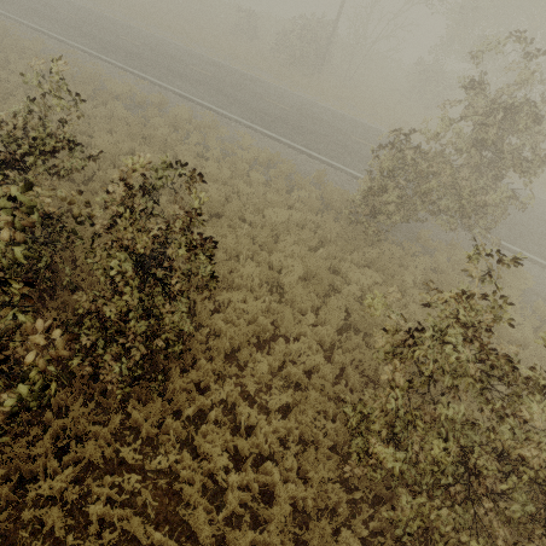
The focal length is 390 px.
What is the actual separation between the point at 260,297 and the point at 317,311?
1517 mm

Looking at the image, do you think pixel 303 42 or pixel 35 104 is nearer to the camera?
pixel 35 104

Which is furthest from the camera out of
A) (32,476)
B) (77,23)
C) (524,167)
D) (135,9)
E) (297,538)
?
(135,9)

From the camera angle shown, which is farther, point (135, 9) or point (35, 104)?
point (135, 9)

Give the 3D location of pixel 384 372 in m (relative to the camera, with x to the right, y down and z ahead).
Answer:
(2.28, 2.01, 8.29)

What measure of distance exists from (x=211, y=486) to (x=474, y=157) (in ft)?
35.6

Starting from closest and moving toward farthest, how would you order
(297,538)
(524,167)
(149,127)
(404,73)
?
(297,538) < (524,167) < (149,127) < (404,73)

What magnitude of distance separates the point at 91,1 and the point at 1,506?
3408cm

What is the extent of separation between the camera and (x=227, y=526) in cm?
594

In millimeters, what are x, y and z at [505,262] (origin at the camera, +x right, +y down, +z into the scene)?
(2895, -154, 4978)

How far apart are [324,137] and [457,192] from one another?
8.35m

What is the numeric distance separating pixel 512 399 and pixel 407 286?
548cm

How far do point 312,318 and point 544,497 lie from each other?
4.87m

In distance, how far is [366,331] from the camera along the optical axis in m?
9.57

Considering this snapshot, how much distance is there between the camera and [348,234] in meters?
11.9

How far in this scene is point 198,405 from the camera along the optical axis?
6911mm

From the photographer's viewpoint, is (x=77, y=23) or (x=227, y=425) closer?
(x=227, y=425)

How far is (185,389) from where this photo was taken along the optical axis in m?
7.06

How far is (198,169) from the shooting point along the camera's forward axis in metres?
12.3

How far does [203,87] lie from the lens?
18.6 meters

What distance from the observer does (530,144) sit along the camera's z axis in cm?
1012

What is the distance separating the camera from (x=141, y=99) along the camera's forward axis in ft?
51.0
